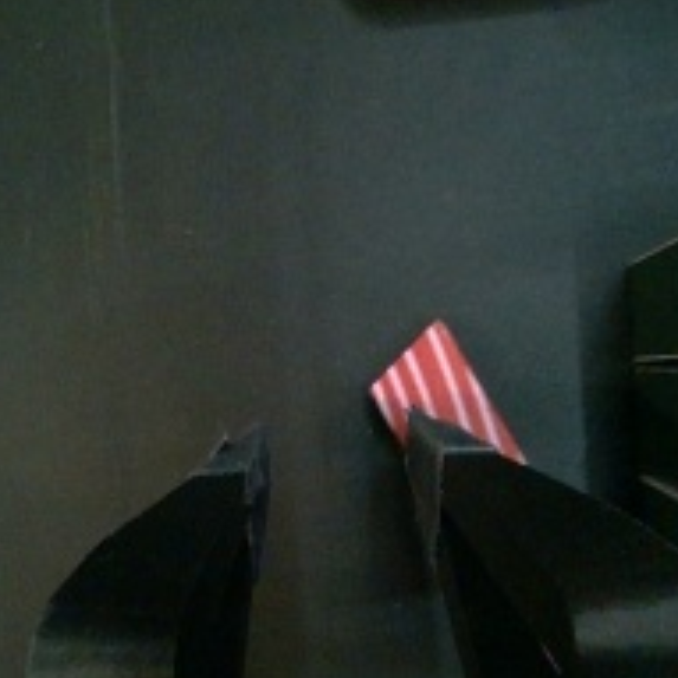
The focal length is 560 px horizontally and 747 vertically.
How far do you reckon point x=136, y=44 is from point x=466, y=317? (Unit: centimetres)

12.4 centimetres.

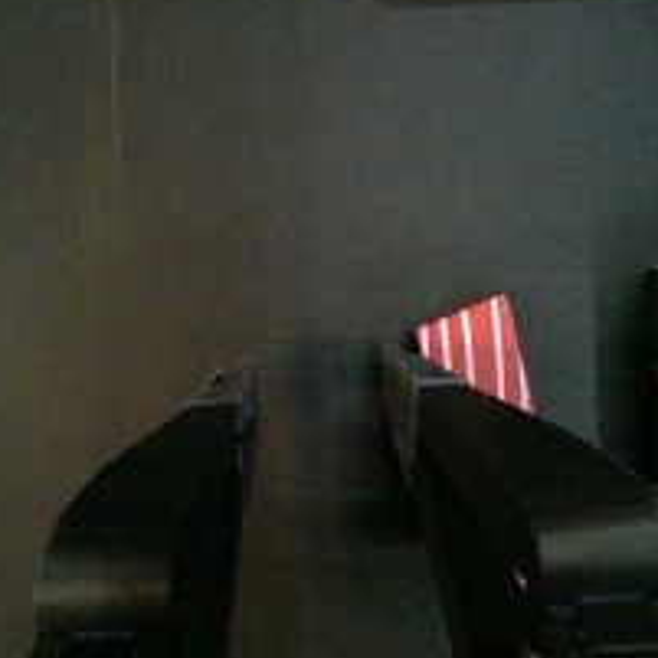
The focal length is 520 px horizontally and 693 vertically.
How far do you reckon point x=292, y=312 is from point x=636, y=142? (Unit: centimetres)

10.0 centimetres.

